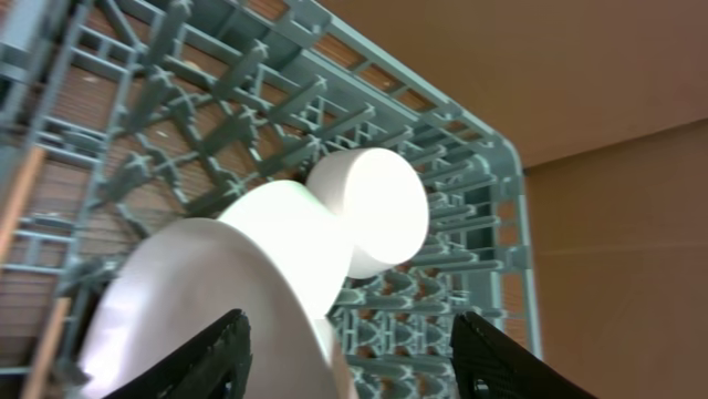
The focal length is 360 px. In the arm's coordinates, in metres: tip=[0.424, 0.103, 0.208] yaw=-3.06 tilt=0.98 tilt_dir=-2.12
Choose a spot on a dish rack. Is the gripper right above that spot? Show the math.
Dish rack: pixel (183, 100)
Going straight down, the gripper lands at: (157, 316)
Error right in the picture ≈ -0.010 m, after correcting for the viewing angle (in raw pixels, the point is right of the landing spot)
Error up in the picture ≈ 0.150 m
Picture right, in the arm's axes = (cos(yaw), sin(yaw)) = (cos(-3.06), sin(-3.06)) = (-0.997, -0.082)
Picture up, in the arm's axes = (-sin(yaw), cos(yaw)) = (0.082, -0.997)
Move = error right × picture right + error up × picture up = -0.010 × (-0.997, -0.082) + 0.150 × (0.082, -0.997) = (0.022, -0.149) m
Goal = tip + move = (0.424, 0.103) + (0.022, -0.149) = (0.446, -0.046) m
Length of the move = √(0.022² + (-0.149)²) = 0.151 m
Lined up (within 0.02 m)? 0.151 ≥ 0.02, so no
